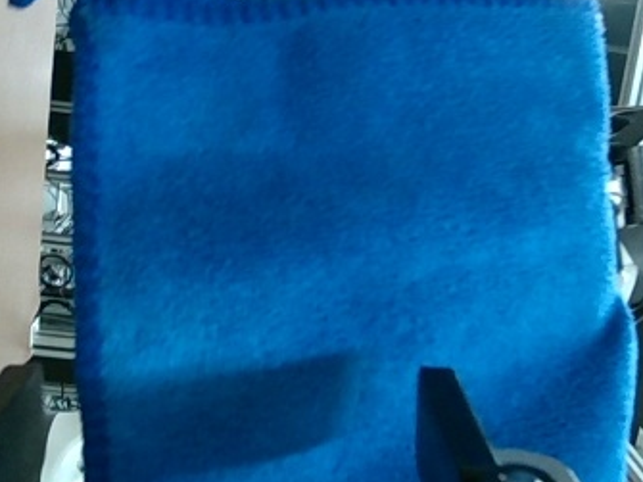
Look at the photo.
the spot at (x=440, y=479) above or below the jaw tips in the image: below
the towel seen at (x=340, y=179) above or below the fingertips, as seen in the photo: above
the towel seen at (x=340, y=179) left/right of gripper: right
